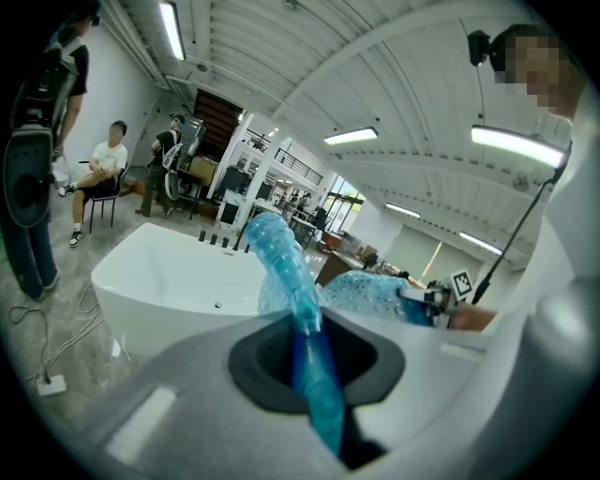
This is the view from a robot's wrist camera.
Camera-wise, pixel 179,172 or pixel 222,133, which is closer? pixel 179,172
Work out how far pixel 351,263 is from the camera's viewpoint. 6.6 feet
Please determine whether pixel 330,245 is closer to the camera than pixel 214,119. no
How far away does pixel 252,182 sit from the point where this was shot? 10.2 feet
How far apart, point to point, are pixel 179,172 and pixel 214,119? 7.0 feet
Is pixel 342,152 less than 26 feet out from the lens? yes
